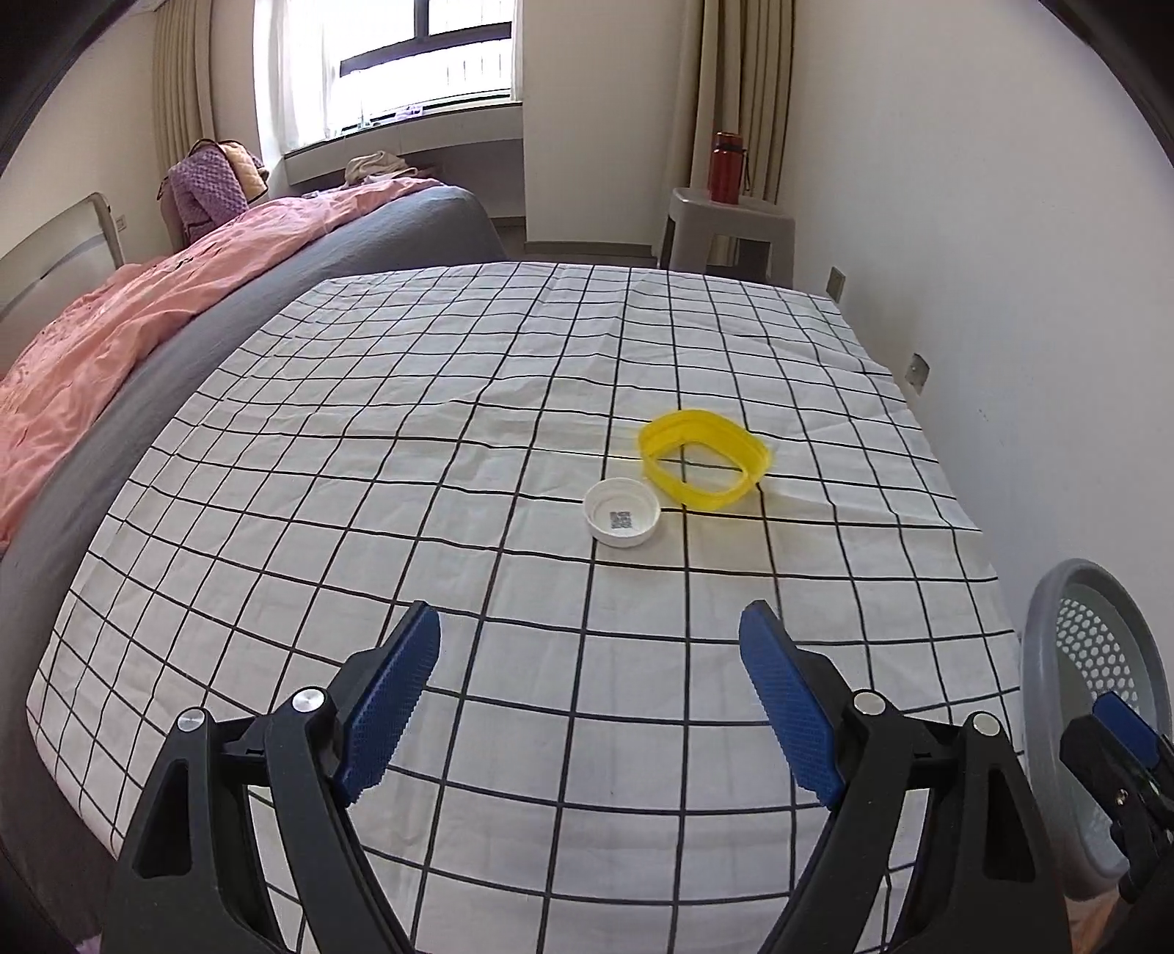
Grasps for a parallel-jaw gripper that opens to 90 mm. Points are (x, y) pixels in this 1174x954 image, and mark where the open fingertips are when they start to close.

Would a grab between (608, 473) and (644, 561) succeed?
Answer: Yes

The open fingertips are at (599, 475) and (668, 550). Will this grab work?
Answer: Yes

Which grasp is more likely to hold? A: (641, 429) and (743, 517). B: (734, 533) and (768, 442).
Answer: A

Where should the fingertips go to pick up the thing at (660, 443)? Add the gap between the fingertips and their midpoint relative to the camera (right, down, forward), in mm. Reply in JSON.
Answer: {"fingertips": [[629, 446], [773, 484]], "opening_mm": 90, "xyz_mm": [66, -22, 261]}

